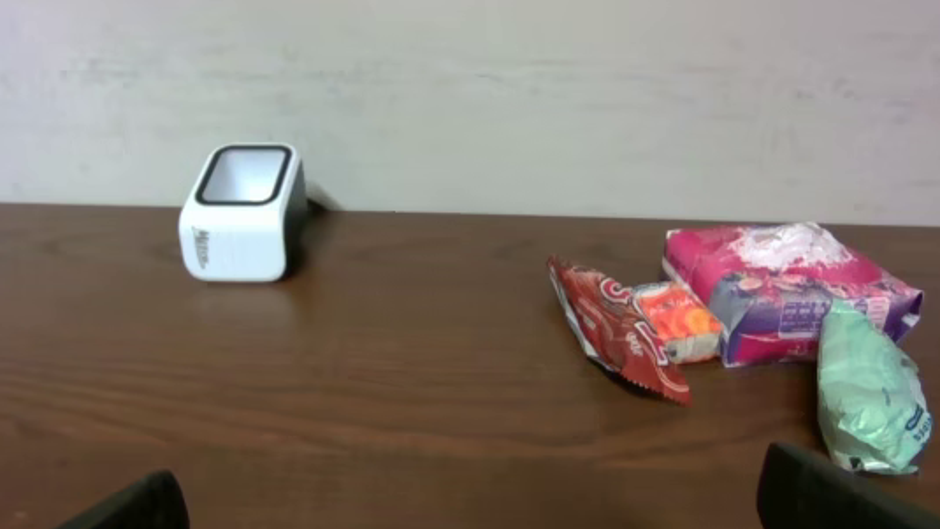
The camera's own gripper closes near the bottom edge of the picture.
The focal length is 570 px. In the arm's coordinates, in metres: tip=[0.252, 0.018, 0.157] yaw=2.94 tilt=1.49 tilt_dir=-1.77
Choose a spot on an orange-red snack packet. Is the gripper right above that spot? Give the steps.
Orange-red snack packet: at (684, 322)
Going straight down, the gripper lands: below the picture
Gap right in the picture ~ 0.153 m
Gap up in the picture ~ 0.263 m
Picture right, in the arm's axes = (cos(yaw), sin(yaw)) = (cos(2.94), sin(2.94)) = (-0.980, 0.200)
Picture up, in the arm's axes = (-sin(yaw), cos(yaw)) = (-0.200, -0.980)
Move = gap right * picture right + gap up * picture up = 0.153 * (-0.980, 0.200) + 0.263 * (-0.200, -0.980) = (-0.203, -0.227) m
Target = tip + move = (0.252, 0.018) + (-0.203, -0.227) = (0.049, -0.209) m
Distance to move = sqrt((-0.203)**2 + (-0.227)**2) = 0.305 m
Lined up (within 0.02 m)? 0.305 >= 0.02, so no
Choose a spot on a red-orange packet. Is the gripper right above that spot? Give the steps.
Red-orange packet: at (619, 338)
Going straight down, the gripper lands: below the picture
Gap right in the picture ~ 0.105 m
Gap up in the picture ~ 0.245 m
Picture right, in the arm's axes = (cos(yaw), sin(yaw)) = (cos(2.94), sin(2.94)) = (-0.980, 0.200)
Picture up, in the arm's axes = (-sin(yaw), cos(yaw)) = (-0.200, -0.980)
Move = gap right * picture right + gap up * picture up = 0.105 * (-0.980, 0.200) + 0.245 * (-0.200, -0.980) = (-0.152, -0.219) m
Target = tip + move = (0.252, 0.018) + (-0.152, -0.219) = (0.100, -0.201) m
Distance to move = sqrt((-0.152)**2 + (-0.219)**2) = 0.267 m
Lined up (within 0.02 m)? 0.267 >= 0.02, so no
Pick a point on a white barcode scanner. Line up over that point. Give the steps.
White barcode scanner: at (243, 215)
Going straight down, the gripper lands: below the picture
Gap right in the picture ~ -0.171 m
Gap up in the picture ~ 0.362 m
Picture right, in the arm's axes = (cos(yaw), sin(yaw)) = (cos(2.94), sin(2.94)) = (-0.980, 0.200)
Picture up, in the arm's axes = (-sin(yaw), cos(yaw)) = (-0.200, -0.980)
Move = gap right * picture right + gap up * picture up = -0.171 * (-0.980, 0.200) + 0.362 * (-0.200, -0.980) = (0.095, -0.389) m
Target = tip + move = (0.252, 0.018) + (0.095, -0.389) = (0.347, -0.371) m
Distance to move = sqrt(0.095**2 + (-0.389)**2) = 0.400 m
Lined up before moving (within 0.02 m)? 0.400 >= 0.02, so no
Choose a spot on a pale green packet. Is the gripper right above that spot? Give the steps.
Pale green packet: at (875, 422)
Going straight down, the gripper lands: below the picture
Gap right in the picture ~ 0.213 m
Gap up in the picture ~ 0.156 m
Picture right, in the arm's axes = (cos(yaw), sin(yaw)) = (cos(2.94), sin(2.94)) = (-0.980, 0.200)
Picture up, in the arm's axes = (-sin(yaw), cos(yaw)) = (-0.200, -0.980)
Move = gap right * picture right + gap up * picture up = 0.213 * (-0.980, 0.200) + 0.156 * (-0.200, -0.980) = (-0.240, -0.110) m
Target = tip + move = (0.252, 0.018) + (-0.240, -0.110) = (0.012, -0.092) m
Distance to move = sqrt((-0.240)**2 + (-0.110)**2) = 0.264 m
Lined up (within 0.02 m)? 0.264 >= 0.02, so no
